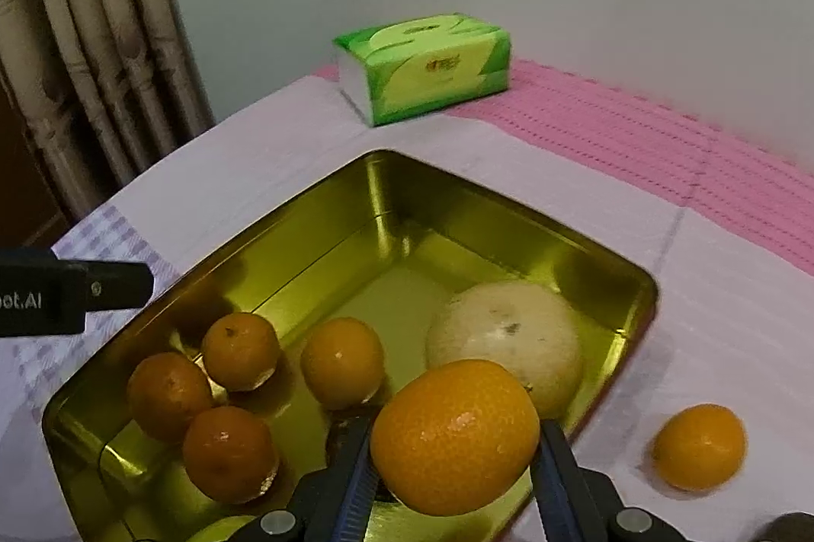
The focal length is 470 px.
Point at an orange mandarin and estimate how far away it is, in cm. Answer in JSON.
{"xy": [454, 436], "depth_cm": 9.6}
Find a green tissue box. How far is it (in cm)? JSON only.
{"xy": [423, 68], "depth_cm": 34.4}
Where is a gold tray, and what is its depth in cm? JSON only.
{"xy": [510, 208], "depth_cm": 22.1}
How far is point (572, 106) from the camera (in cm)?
38.2
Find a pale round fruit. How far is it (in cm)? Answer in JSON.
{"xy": [505, 342], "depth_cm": 17.2}
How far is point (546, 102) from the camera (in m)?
0.386
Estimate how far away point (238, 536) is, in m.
0.070
